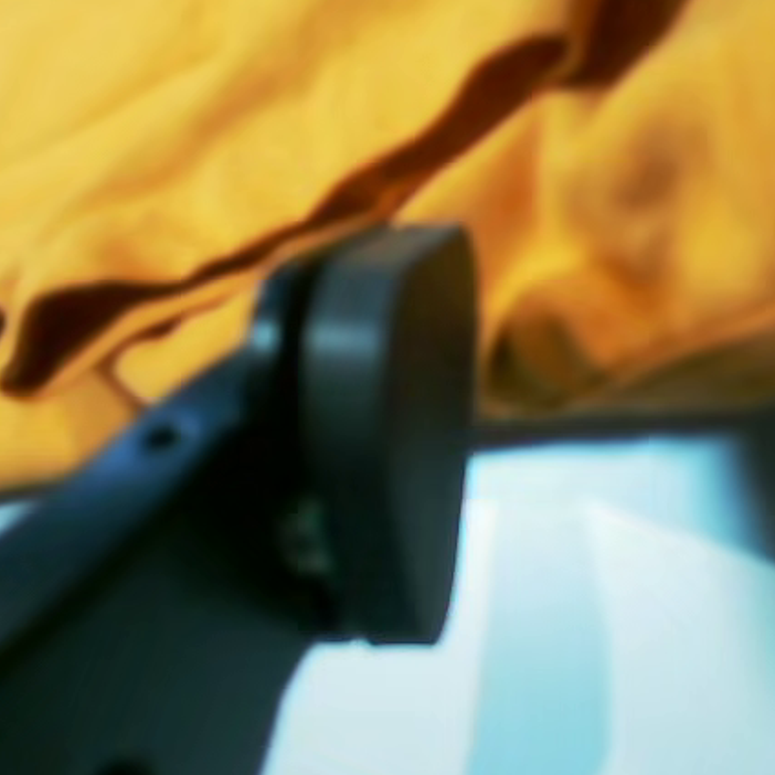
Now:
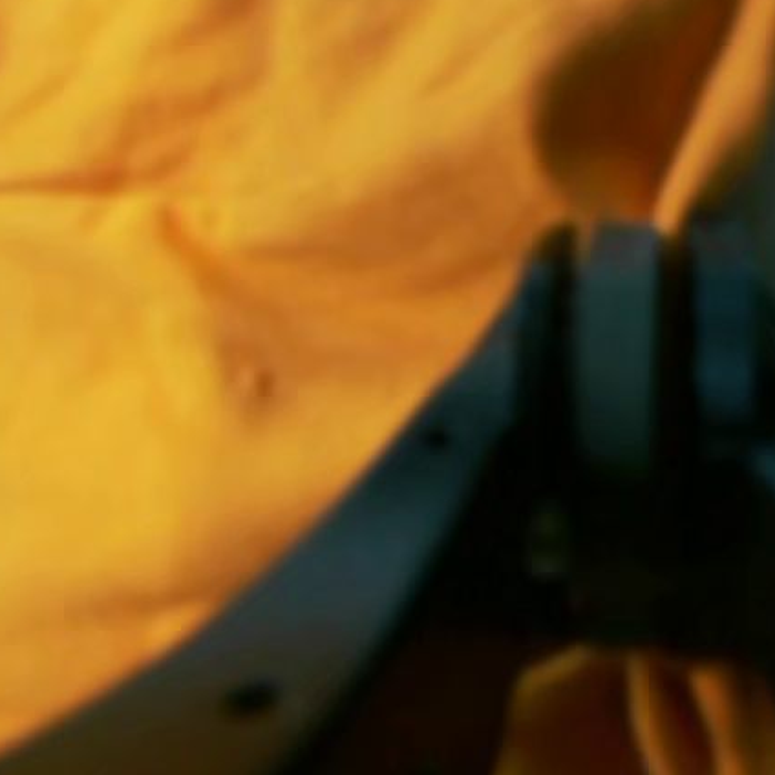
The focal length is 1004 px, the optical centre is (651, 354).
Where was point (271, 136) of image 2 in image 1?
out of view
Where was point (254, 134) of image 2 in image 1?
out of view
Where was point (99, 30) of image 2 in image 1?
out of view
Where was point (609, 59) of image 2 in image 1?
out of view
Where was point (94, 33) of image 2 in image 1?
out of view
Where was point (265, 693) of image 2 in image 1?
on the gripper
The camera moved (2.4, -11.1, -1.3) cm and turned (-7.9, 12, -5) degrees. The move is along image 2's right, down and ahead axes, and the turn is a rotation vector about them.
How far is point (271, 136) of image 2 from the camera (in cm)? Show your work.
Same point in image 1: out of view, so can't triangulate
Estimated depth ≈ 14.8 cm
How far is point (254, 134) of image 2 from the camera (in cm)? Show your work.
Same point in image 1: out of view, so can't triangulate
Estimated depth ≈ 15.0 cm
